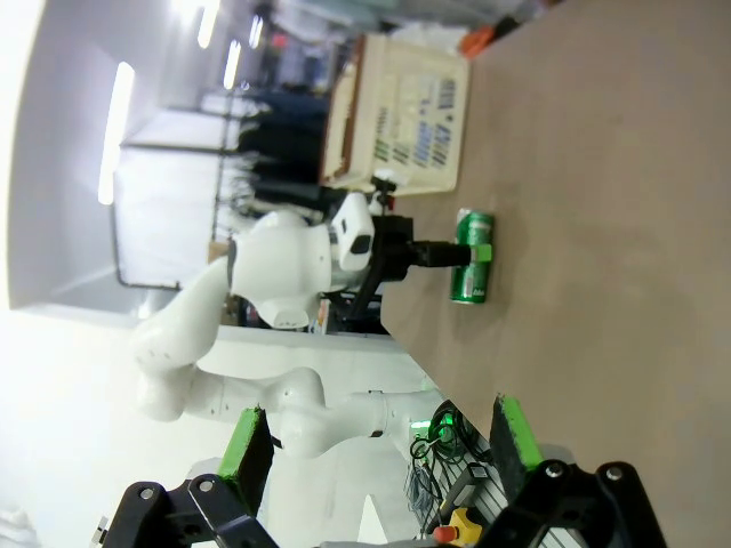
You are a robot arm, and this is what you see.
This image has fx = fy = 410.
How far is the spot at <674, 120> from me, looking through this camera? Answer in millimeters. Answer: Depth: 277mm.
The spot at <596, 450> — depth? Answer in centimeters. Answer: Roughly 34cm from the viewpoint.
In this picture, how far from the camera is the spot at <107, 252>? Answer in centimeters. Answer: I'd say 196cm.
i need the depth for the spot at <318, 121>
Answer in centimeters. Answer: About 163cm.
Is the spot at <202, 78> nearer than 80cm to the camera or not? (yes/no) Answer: No
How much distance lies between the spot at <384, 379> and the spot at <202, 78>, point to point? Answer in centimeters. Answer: roughly 183cm
